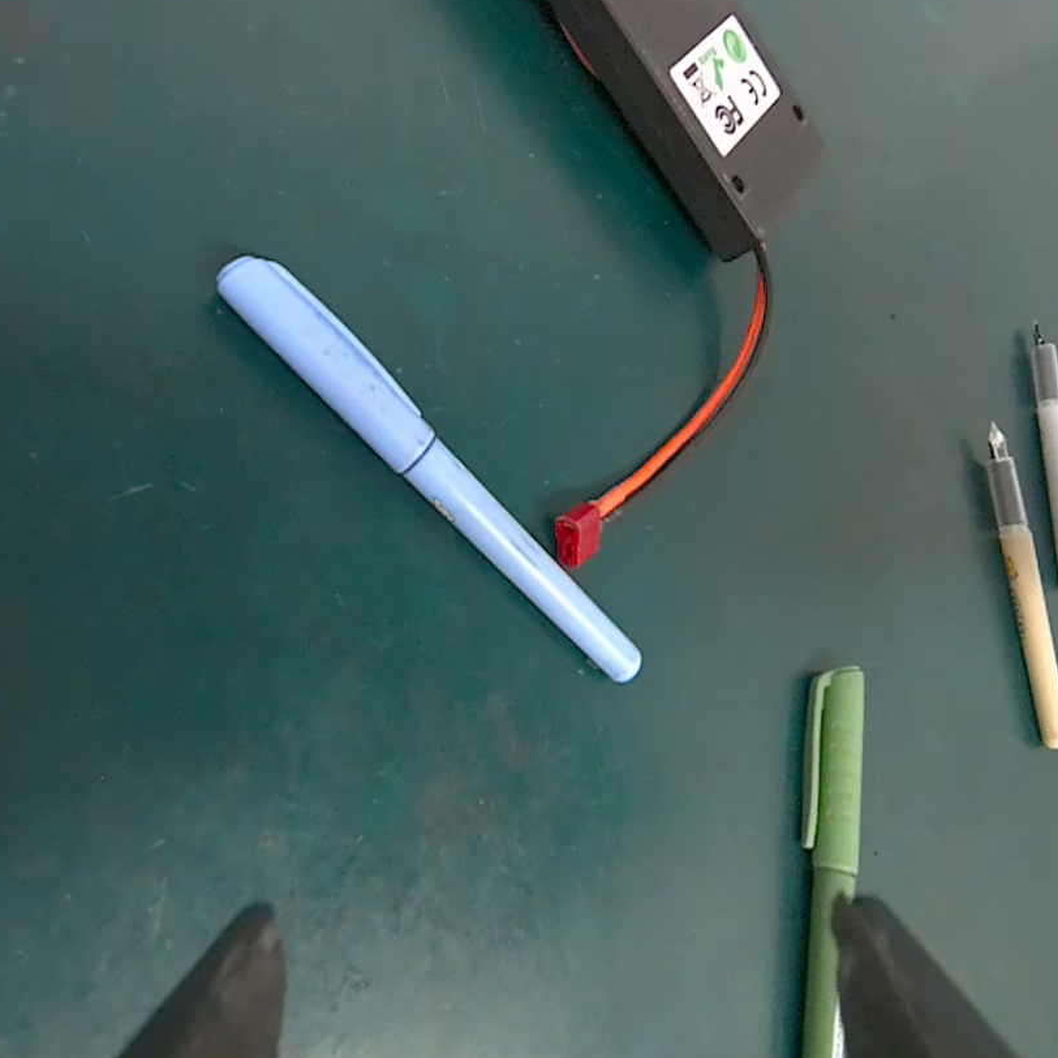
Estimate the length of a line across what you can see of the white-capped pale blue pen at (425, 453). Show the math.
Real span ≈ 13.7 cm
Edge pixels: (231, 260), (639, 667)
Span in the image = sqrt((639 - 231)^2 + (667 - 260)^2) = 576 px
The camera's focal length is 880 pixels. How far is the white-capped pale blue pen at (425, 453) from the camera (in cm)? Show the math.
Depth = focal length * real span / span in the image = 880 * 13.7 / 576 = 20.9 cm
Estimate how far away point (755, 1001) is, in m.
0.24
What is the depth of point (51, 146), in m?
0.19
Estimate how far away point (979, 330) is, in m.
0.41
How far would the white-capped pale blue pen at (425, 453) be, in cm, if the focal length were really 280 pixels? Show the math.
Depth = focal length * real span / span in the image = 280 * 13.7 / 576 = 6.7 cm
